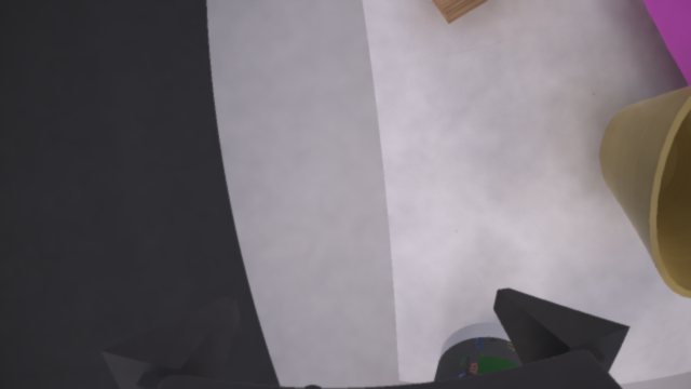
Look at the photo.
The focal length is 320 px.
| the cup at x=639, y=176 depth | 8 centimeters |
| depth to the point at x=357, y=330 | 23 centimeters |
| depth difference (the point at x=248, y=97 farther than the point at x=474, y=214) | 4 centimeters |
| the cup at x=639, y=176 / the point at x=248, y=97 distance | 23 centimeters |
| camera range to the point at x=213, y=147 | 50 centimeters |
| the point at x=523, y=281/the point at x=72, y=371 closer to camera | the point at x=523, y=281 |
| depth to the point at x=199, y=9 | 44 centimeters |
